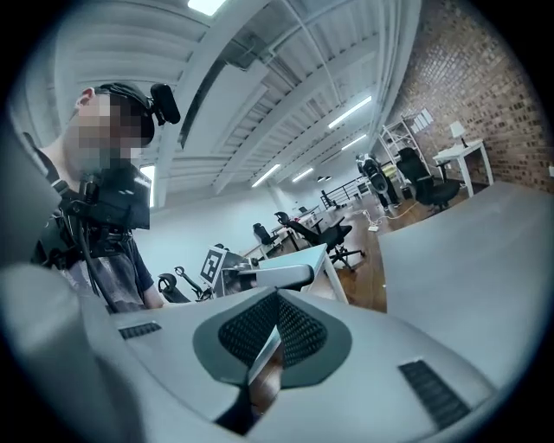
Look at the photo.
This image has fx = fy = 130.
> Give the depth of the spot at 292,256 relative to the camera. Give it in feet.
Estimated at 3.3 feet.
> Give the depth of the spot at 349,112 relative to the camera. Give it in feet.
Estimated at 6.8 feet.
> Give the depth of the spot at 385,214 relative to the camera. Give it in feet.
Estimated at 8.0 feet.
